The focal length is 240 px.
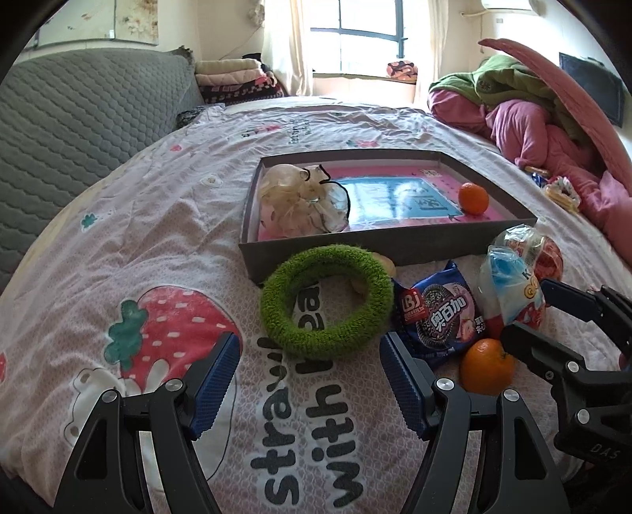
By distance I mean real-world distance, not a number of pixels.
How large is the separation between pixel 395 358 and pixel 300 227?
13.5 centimetres

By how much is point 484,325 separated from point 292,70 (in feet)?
9.089

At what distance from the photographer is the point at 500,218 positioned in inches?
8.97

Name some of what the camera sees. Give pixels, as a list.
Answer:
- fuzzy green ring (328, 303)

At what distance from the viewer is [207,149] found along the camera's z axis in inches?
17.87

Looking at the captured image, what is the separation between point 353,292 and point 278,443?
10.9 cm

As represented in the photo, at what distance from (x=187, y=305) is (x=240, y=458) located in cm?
10.7

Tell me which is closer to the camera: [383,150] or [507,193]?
[507,193]

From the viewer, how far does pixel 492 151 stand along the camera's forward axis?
1.788ft

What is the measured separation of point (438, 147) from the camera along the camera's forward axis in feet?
1.519

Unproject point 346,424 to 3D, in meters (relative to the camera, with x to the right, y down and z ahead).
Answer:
(0.018, 0.080, 0.109)

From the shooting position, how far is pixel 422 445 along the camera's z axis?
9.3cm

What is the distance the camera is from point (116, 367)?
0.128 metres

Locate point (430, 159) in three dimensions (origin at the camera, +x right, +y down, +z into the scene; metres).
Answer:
(0.200, -0.189, 0.348)

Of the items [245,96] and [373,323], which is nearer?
[373,323]

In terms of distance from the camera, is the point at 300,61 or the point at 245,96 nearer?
the point at 245,96

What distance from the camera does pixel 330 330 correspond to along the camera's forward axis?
12.9 centimetres

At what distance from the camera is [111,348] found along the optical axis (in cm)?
13.4
